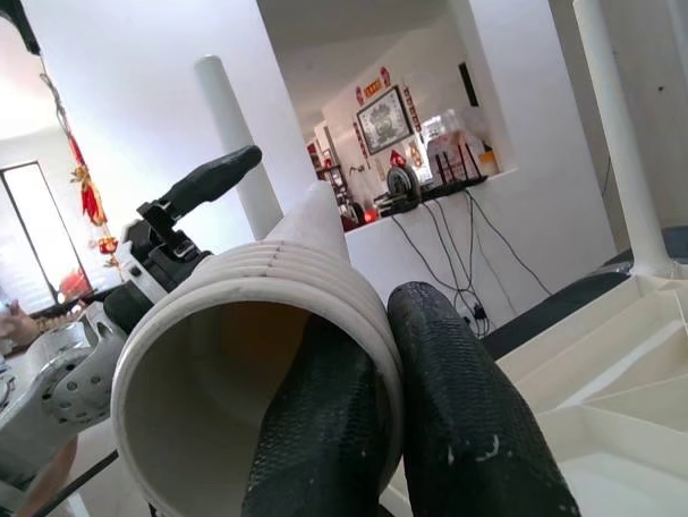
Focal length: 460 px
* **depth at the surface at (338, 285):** 0.073 meters
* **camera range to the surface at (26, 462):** 0.273 meters
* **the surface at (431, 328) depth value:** 0.072 meters
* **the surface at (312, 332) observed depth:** 0.070 meters
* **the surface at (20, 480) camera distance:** 0.275 meters
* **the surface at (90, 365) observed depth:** 0.274 meters
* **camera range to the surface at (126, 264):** 0.276 meters
